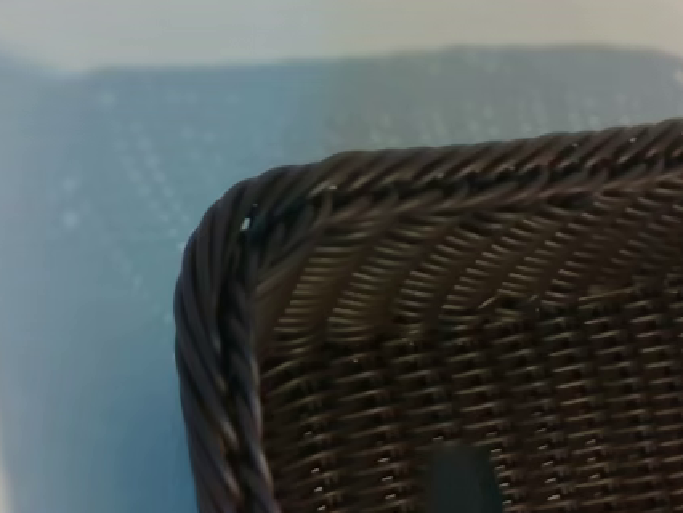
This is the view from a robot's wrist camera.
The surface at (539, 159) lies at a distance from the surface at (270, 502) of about 12.9 centimetres.
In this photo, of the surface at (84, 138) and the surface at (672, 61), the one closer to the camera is the surface at (84, 138).
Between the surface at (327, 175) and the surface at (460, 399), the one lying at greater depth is the surface at (460, 399).
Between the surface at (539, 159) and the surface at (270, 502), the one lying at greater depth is the surface at (539, 159).
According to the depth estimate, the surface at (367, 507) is 32.9 centimetres from the camera.
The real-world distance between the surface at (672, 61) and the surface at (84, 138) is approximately 33.4 centimetres.
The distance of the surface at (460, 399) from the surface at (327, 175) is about 16.4 centimetres.
